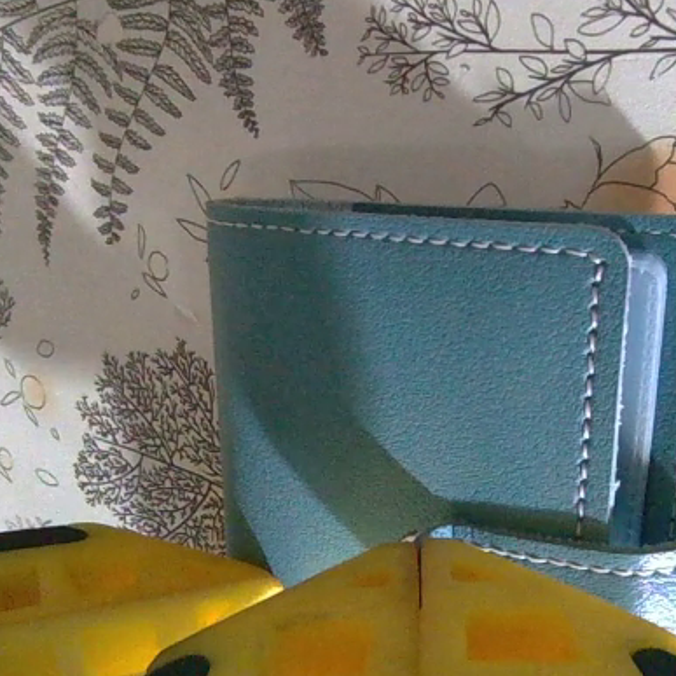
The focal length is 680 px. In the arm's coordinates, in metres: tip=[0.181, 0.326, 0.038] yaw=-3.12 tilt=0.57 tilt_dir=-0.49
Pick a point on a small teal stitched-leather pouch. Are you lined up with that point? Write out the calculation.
Small teal stitched-leather pouch: at (488, 379)
Where the gripper would land: (445, 551)
Error right in the picture ≈ 0.008 m
Error up in the picture ≈ 0.028 m
Picture right, in the arm's axes = (cos(yaw), sin(yaw)) = (cos(-3.12), sin(-3.12)) = (-1.000, -0.022)
Picture up, in the arm's axes = (-sin(yaw), cos(yaw)) = (0.022, -1.000)
Move = error right × picture right + error up × picture up = 0.008 × (-1.000, -0.022) + 0.028 × (0.022, -1.000) = (-0.007, -0.028) m
Goal = tip + move = (0.181, 0.326) + (-0.007, -0.028) = (0.174, 0.298) m
Distance to move = √((-0.007)² + (-0.028)²) = 0.029 m
Lined up (within 0.02 m)? 0.029 ≥ 0.02, so no
